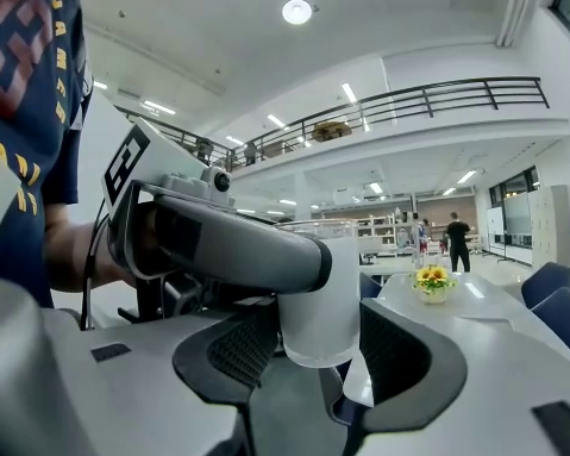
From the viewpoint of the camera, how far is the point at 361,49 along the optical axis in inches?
102.42

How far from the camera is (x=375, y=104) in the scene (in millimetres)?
2853

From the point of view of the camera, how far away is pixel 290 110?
569.6 cm

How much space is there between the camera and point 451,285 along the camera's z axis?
0.579 m

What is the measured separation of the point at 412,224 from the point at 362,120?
7.249 feet

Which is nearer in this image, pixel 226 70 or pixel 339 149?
pixel 339 149

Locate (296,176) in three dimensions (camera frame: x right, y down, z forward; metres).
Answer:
(0.230, -1.053, 3.598)

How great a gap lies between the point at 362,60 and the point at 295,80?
174.5cm

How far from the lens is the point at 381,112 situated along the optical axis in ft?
8.720

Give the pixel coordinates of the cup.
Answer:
(323, 320)

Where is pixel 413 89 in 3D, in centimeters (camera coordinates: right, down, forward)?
(230.7, -257.7, 222.0)

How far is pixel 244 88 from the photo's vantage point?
4433 mm

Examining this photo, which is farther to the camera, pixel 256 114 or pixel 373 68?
pixel 256 114

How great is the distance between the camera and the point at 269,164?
3918mm

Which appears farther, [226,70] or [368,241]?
[226,70]

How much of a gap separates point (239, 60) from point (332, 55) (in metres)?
2.451

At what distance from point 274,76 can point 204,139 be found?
2581 mm

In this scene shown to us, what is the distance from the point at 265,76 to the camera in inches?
155.31
